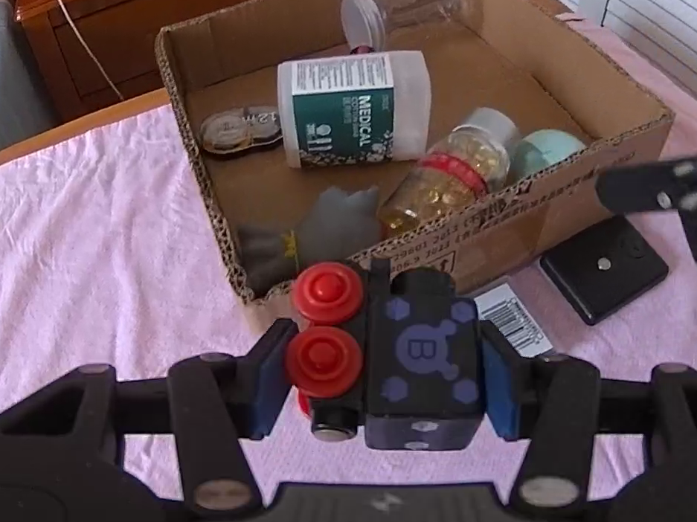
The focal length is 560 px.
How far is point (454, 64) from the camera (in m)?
0.416
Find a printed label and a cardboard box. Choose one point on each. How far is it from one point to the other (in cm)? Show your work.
Printed label: at (344, 104), depth: about 29.3 cm
Cardboard box: at (518, 61), depth: about 40.8 cm
Difference in the image plane: about 13.6 cm
Depth difference = 40.8 - 29.3 = 11.5 cm
Total distance = sqrt(difference in the image plane^2 + depth difference^2) = sqrt(13.6^2 + 11.5^2) = 17.8 cm
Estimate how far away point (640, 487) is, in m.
0.057
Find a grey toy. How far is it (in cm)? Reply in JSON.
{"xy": [340, 225], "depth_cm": 26.2}
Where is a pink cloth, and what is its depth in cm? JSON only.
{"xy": [100, 262], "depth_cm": 31.3}
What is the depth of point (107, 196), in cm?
35.0
